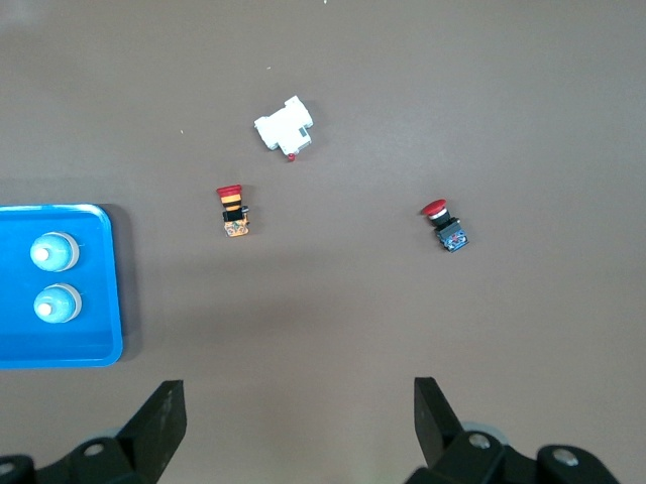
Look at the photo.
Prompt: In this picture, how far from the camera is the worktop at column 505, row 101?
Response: 594 mm

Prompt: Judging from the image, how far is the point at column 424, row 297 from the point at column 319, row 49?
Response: 422 mm

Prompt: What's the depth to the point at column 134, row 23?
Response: 590 mm

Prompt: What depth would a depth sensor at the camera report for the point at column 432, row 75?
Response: 592 mm

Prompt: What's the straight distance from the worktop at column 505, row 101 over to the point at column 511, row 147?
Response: 71 mm

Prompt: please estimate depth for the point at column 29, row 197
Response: 626 mm

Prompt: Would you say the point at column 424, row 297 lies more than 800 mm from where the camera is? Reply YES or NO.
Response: NO

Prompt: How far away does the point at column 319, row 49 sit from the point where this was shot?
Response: 590 mm

